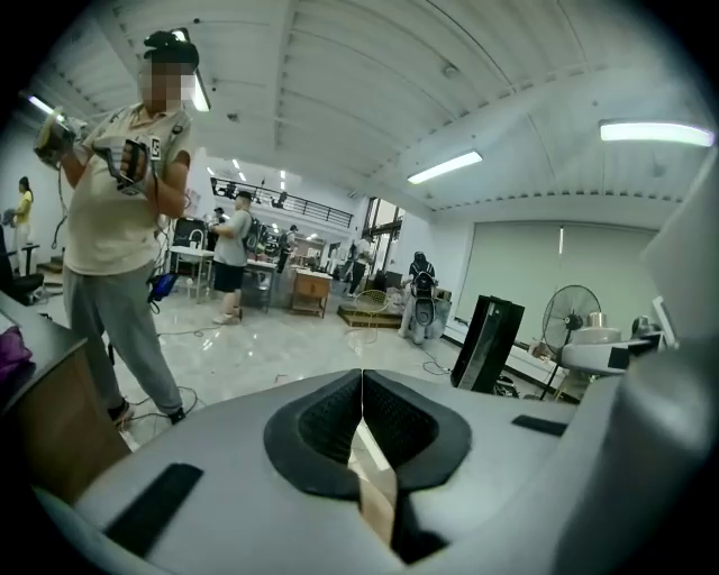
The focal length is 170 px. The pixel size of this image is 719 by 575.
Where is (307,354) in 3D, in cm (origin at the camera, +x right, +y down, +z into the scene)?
(-57.3, 73.6, 168.9)

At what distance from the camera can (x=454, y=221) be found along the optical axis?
3385 mm

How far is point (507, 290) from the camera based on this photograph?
2480 mm

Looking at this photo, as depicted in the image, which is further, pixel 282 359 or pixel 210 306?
pixel 210 306

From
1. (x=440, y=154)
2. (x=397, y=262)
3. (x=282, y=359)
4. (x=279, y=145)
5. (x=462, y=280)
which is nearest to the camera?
(x=282, y=359)

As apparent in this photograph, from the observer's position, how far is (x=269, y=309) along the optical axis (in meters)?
2.690

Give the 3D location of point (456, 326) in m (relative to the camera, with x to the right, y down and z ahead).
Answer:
(1.922, 0.819, 3.089)

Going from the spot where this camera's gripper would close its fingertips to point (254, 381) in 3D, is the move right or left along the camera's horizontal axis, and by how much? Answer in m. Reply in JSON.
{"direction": "left", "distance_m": 0.829}

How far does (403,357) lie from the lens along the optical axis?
6.927 ft

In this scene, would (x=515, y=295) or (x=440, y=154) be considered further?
(x=515, y=295)

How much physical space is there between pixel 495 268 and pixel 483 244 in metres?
0.580

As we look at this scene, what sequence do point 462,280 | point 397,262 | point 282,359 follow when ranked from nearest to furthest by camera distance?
point 282,359, point 462,280, point 397,262

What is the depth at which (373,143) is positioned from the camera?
6.641ft

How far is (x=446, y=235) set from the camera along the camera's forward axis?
356.7 cm

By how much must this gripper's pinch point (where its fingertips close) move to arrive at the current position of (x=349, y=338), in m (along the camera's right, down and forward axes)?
(-0.167, 0.714, 2.265)

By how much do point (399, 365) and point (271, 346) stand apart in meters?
1.468

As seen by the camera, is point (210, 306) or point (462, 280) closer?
point (210, 306)

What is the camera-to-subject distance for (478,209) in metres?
2.877

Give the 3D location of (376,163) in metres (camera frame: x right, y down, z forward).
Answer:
(0.274, -2.106, 2.533)

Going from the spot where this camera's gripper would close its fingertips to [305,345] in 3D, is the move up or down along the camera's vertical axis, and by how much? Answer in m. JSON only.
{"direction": "down", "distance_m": 0.646}

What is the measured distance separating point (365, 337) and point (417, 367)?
90.5cm

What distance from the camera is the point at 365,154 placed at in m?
2.332

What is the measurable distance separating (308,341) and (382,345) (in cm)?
105.4

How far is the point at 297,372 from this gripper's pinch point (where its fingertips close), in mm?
1548

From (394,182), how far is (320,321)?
301.3cm

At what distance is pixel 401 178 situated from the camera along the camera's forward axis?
2.826 metres

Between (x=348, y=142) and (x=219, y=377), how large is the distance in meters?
3.192
